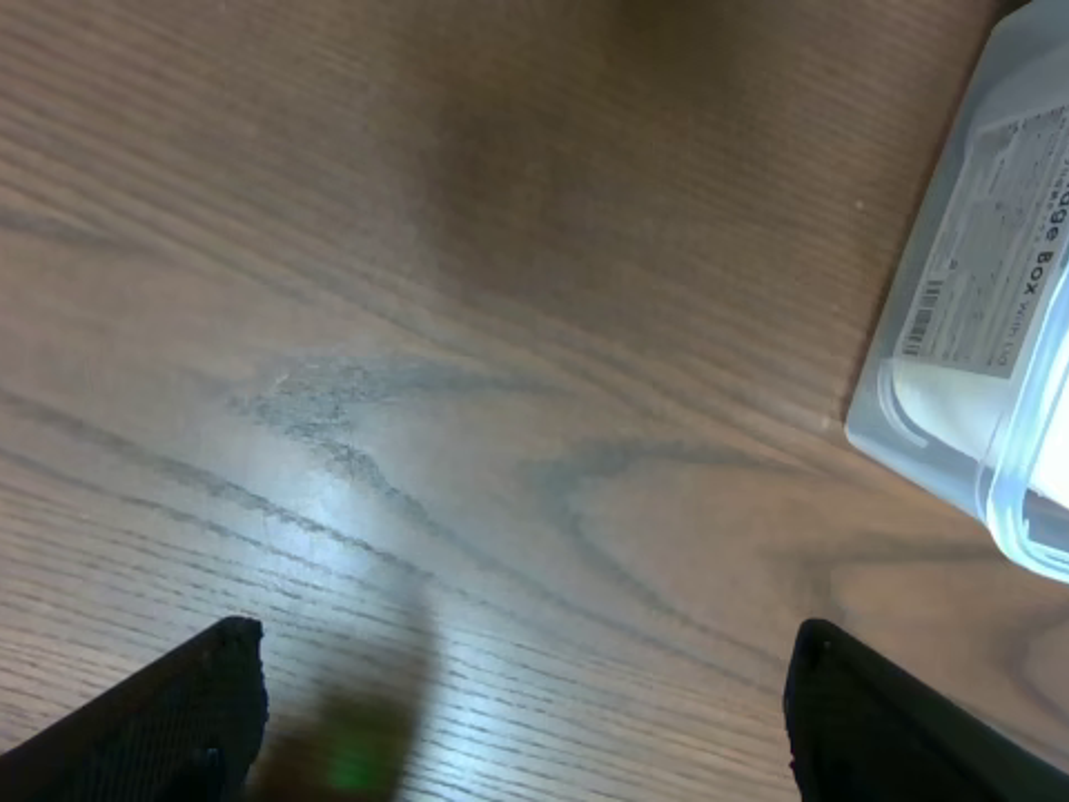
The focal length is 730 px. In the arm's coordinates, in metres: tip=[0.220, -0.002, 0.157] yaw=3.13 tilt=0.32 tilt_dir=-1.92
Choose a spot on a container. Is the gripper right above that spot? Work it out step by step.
Container: at (1036, 404)
Going straight down, the gripper lands at: (469, 428)
Offset right in the picture ~ 0.134 m
Offset up in the picture ~ 0.024 m
Picture right, in the arm's axes = (cos(yaw), sin(yaw)) = (cos(3.13), sin(3.13)) = (-1.000, 0.012)
Picture up, in the arm's axes = (-sin(yaw), cos(yaw)) = (-0.012, -1.000)
Move = offset right * picture right + offset up * picture up = 0.134 * (-1.000, 0.012) + 0.024 * (-0.012, -1.000) = (-0.134, -0.022) m
Goal = tip + move = (0.220, -0.002) + (-0.134, -0.022) = (0.086, -0.024) m
Length of the move = sqrt((-0.134)**2 + (-0.022)**2) = 0.136 m
Lined up (within 0.02 m)? 0.136 >= 0.02, so no
